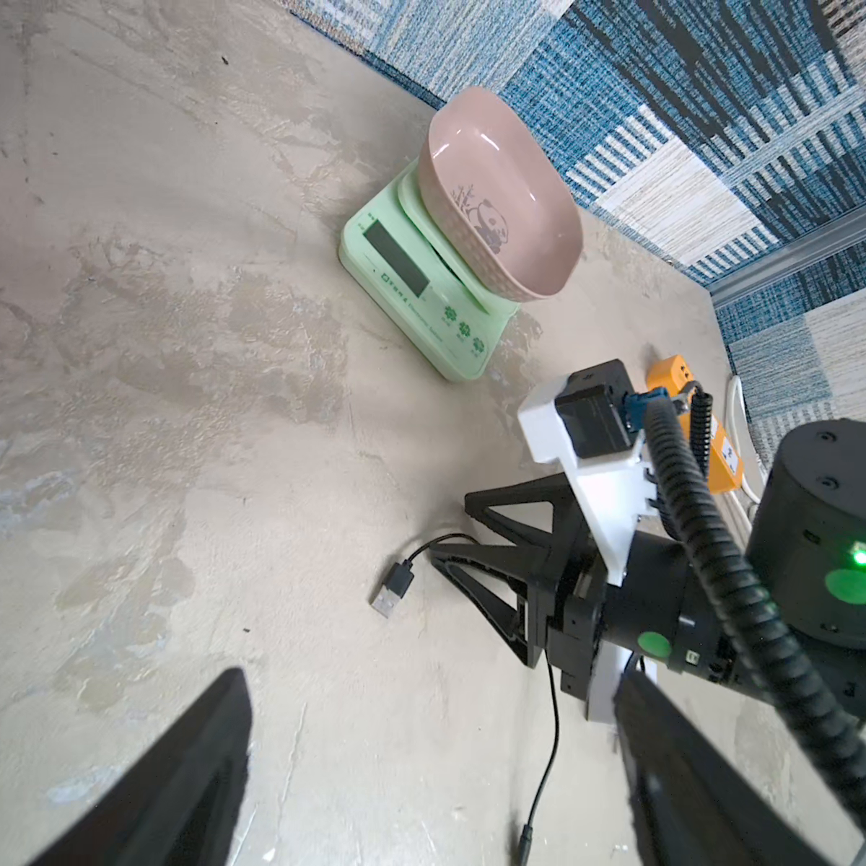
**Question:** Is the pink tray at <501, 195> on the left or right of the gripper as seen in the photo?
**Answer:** Right

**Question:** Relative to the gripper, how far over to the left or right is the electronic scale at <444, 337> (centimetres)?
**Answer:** Right by 0.3 cm

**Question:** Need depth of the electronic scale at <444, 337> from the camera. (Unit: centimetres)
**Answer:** 33.1 cm

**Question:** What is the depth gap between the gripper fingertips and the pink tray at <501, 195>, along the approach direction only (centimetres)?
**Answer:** 34.7 cm

